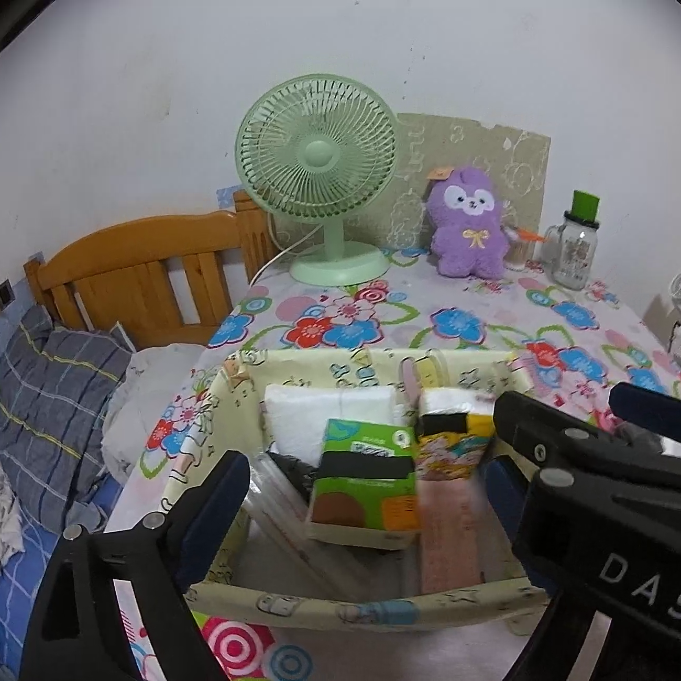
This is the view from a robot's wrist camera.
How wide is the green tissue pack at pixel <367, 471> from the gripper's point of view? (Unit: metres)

0.051

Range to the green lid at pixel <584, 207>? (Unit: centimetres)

41.3

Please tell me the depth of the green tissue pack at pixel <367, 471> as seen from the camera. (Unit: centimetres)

16.0

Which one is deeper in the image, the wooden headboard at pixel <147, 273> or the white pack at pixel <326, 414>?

wooden headboard

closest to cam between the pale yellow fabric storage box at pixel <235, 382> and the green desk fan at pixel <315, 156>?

pale yellow fabric storage box

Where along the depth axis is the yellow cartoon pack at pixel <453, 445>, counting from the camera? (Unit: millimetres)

199

